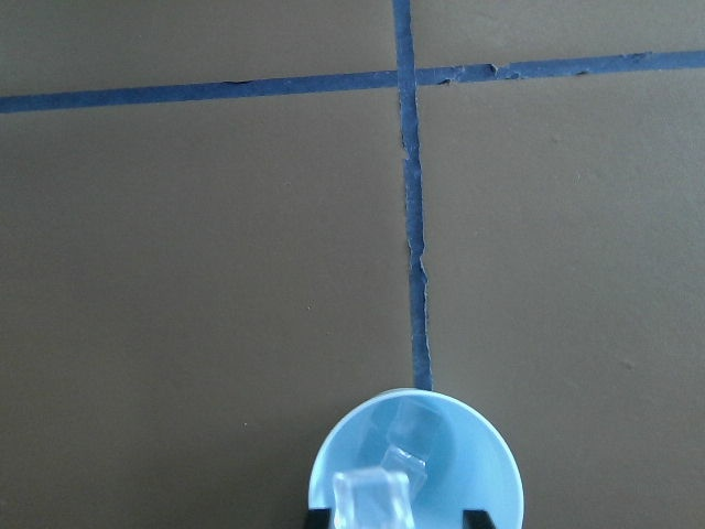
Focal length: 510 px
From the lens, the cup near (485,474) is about 9 inches away.
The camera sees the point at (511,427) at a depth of 10 inches.
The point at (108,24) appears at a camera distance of 12 inches.
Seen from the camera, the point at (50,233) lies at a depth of 11 inches.
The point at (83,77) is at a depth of 12 inches.
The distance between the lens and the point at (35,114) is 12 inches.
